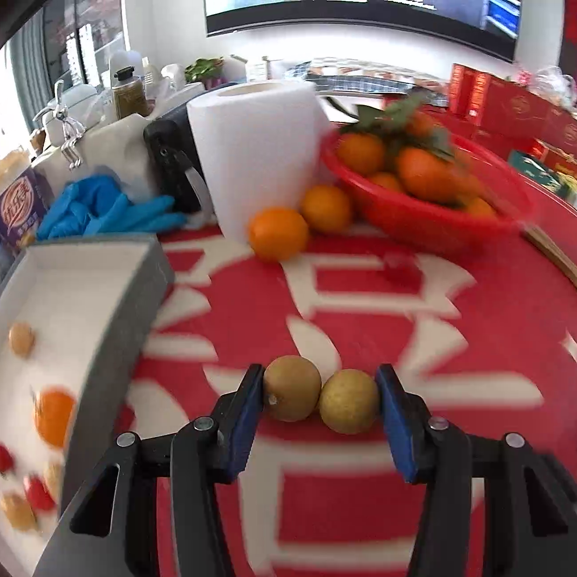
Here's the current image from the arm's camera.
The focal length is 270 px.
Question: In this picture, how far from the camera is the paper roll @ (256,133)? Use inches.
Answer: 5.0 in

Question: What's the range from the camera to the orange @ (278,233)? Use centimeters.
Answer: 15.9 cm

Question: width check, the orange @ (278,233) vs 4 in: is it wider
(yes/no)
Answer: No

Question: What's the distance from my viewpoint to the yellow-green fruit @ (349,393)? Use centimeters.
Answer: 10.1 cm

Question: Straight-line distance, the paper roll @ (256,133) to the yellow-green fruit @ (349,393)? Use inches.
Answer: 5.5 in

